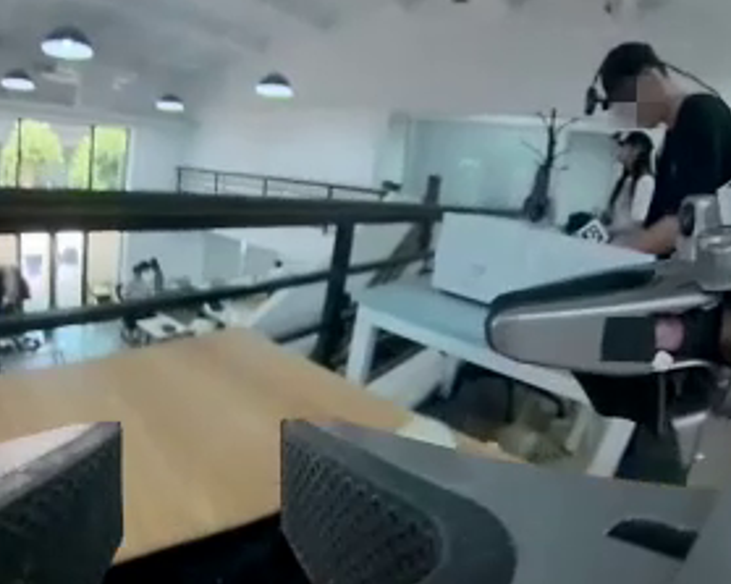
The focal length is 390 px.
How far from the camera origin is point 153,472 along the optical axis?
1.202ft

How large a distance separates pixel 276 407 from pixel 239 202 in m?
0.474

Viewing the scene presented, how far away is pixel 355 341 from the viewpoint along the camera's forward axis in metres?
1.236

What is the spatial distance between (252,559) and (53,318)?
53.7 cm

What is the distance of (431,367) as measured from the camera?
7.911 ft

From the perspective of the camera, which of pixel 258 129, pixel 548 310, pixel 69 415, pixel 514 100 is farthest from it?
pixel 258 129

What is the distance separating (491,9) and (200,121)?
5038 millimetres

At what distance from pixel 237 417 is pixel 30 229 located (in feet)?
1.415

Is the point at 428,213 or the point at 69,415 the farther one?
the point at 428,213

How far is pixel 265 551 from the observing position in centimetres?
33.4

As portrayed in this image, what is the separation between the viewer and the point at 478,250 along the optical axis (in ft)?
4.335

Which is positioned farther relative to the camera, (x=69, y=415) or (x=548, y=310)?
(x=69, y=415)

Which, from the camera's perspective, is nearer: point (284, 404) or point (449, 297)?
point (284, 404)

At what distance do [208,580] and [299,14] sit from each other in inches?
251.52

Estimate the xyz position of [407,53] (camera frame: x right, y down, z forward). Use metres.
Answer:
(0.796, -3.281, 5.279)

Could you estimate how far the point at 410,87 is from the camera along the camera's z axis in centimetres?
541.5

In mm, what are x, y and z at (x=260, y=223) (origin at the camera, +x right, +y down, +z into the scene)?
(-238, -159, 904)

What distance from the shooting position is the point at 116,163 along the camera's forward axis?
18.116 ft

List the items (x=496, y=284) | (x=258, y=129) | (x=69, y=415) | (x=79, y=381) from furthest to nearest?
(x=258, y=129) > (x=496, y=284) > (x=79, y=381) > (x=69, y=415)

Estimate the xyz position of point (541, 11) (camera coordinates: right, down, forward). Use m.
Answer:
(2.482, -3.292, 4.507)

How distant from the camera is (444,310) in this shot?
1.244 meters

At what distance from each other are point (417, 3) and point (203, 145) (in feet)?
14.171

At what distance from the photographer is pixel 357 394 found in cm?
65.6
